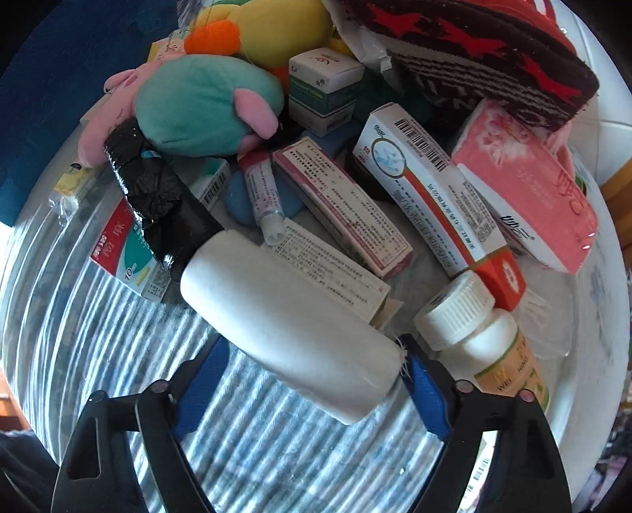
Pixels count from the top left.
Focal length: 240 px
Input: How much is the distance from the white roll at [284, 320] to the surface at [164, 122] (mm)?
Output: 133 millimeters
Input: How much is the distance from the surface at [214, 81] to the surface at [122, 225] (mm)?
Output: 111 millimeters
Input: How much is the distance from the surface at [326, 440] to the surface at [123, 300] (mm)?
Output: 157 millimeters
Input: How much is the distance from the surface at [283, 291] to the surface at [298, 216] (mm)?
Output: 69 millimeters
Input: Give me the range from the camera to the surface at [298, 216]. In mm, please.
Output: 147 millimeters
